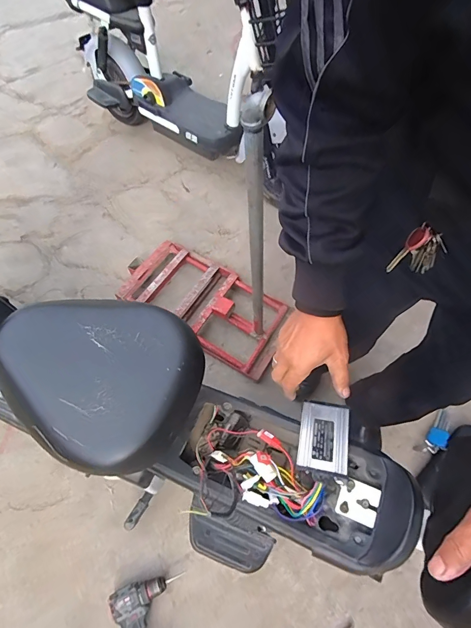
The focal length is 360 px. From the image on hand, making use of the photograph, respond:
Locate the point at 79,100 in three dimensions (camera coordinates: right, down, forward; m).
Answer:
(-0.817, -1.114, 1.889)

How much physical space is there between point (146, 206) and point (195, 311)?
1.867 feet

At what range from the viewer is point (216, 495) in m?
0.527

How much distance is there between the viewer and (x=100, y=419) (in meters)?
0.426

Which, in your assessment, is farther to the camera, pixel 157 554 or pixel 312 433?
pixel 157 554

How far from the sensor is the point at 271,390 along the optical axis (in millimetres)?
1131

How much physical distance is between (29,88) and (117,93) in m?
0.701

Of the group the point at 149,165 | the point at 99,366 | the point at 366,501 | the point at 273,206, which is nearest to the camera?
the point at 99,366

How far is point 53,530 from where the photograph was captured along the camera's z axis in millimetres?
995

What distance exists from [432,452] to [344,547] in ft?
2.242

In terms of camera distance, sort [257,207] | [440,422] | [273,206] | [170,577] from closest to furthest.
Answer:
[257,207] < [170,577] < [440,422] < [273,206]

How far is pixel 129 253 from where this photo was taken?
1.427 meters

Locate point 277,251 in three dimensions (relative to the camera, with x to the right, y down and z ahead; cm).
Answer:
(16.3, -23.9, 138.7)

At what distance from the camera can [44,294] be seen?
133.4 cm

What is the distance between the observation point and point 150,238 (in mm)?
1463

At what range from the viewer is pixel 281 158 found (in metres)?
0.406

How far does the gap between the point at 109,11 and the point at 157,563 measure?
1.874 metres

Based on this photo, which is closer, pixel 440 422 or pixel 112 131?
pixel 440 422

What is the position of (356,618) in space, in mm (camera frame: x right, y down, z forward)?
(296, 742, 882)

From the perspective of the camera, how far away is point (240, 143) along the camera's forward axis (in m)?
1.407

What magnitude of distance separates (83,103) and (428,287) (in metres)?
1.987

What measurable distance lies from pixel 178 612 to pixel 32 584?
0.386 metres

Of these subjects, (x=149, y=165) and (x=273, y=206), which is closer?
(x=273, y=206)
